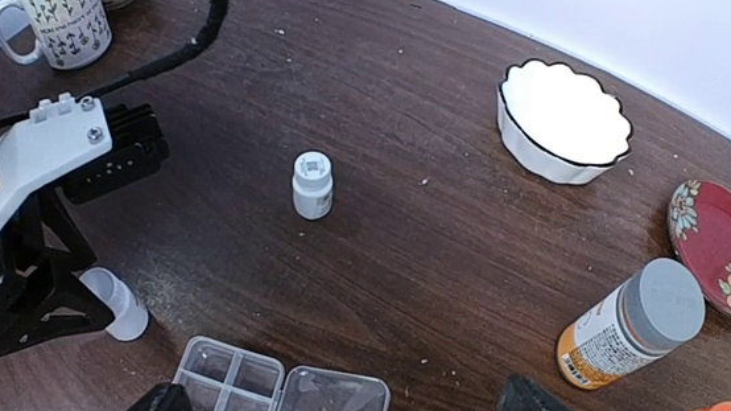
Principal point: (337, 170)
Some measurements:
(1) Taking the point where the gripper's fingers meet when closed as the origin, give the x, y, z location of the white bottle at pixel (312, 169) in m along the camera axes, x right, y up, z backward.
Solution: -0.019, 0.054, -0.220
